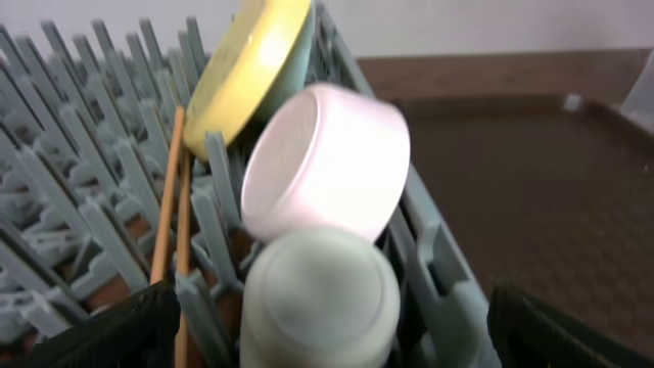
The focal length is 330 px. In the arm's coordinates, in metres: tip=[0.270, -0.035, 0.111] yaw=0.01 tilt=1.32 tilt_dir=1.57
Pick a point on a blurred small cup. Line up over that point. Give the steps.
Blurred small cup: at (317, 296)
Going straight down, the gripper lands at: (324, 335)
Offset right in the picture ≈ -0.003 m
Offset up in the picture ≈ 0.012 m
Picture right, in the arm's axes = (cos(yaw), sin(yaw)) = (cos(0.01), sin(0.01)) = (1.000, 0.010)
Picture up, in the arm's axes = (-sin(yaw), cos(yaw)) = (-0.010, 1.000)
Move = offset right · picture right + offset up · picture up = -0.003 · (1.000, 0.010) + 0.012 · (-0.010, 1.000) = (-0.003, 0.012) m
Target = tip + move = (0.270, -0.035) + (-0.003, 0.012) = (0.267, -0.023) m
Length of the move = √((-0.003)² + 0.012²) = 0.012 m
Lined up already (within 0.02 m)? 0.012 < 0.02, so yes
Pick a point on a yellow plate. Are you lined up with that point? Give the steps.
Yellow plate: at (246, 71)
Going straight down, the gripper lands at: (324, 335)
Offset right in the picture ≈ -0.052 m
Offset up in the picture ≈ 0.156 m
Picture right, in the arm's axes = (cos(yaw), sin(yaw)) = (cos(0.01), sin(0.01)) = (1.000, 0.010)
Picture up, in the arm's axes = (-sin(yaw), cos(yaw)) = (-0.010, 1.000)
Move = offset right · picture right + offset up · picture up = -0.052 · (1.000, 0.010) + 0.156 · (-0.010, 1.000) = (-0.054, 0.155) m
Target = tip + move = (0.270, -0.035) + (-0.054, 0.155) = (0.216, 0.120) m
Length of the move = √((-0.054)² + 0.155²) = 0.164 m
Lined up (within 0.02 m)? 0.164 ≥ 0.02, so no
